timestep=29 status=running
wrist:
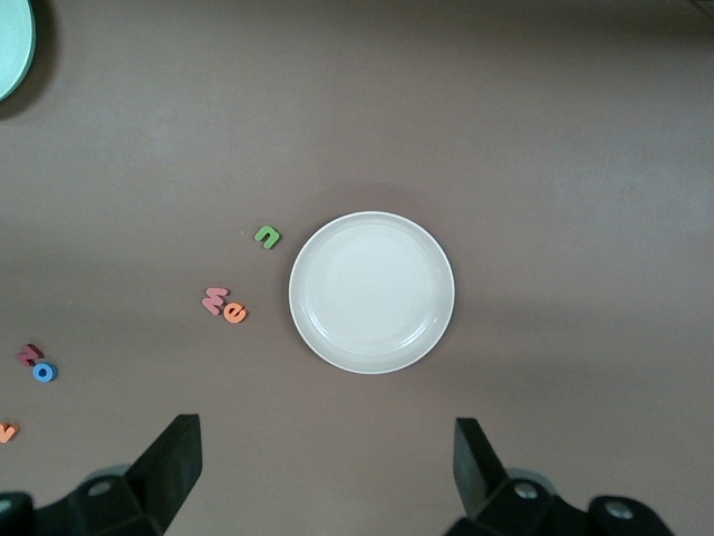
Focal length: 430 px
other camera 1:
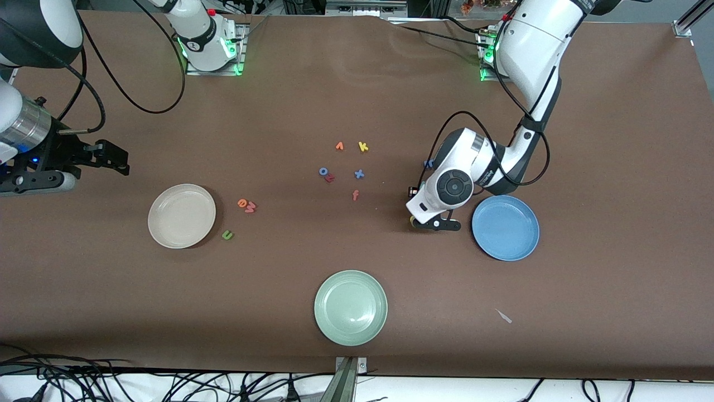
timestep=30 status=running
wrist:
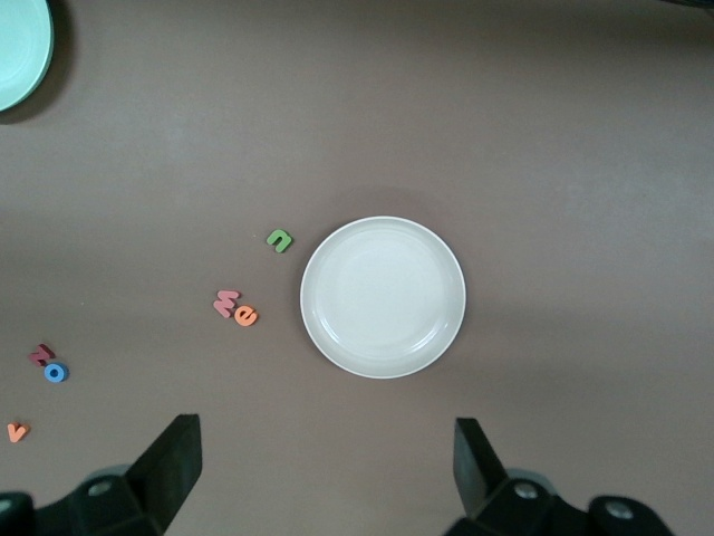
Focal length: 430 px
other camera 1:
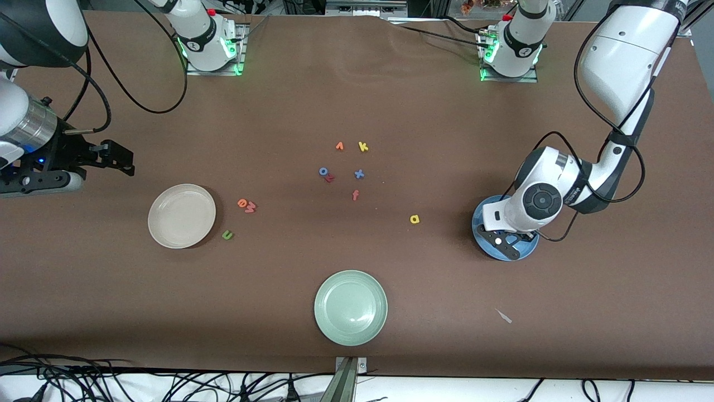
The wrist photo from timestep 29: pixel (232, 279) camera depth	53.9 cm
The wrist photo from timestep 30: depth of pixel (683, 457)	56.8 cm
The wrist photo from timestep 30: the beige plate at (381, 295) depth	53.6 cm
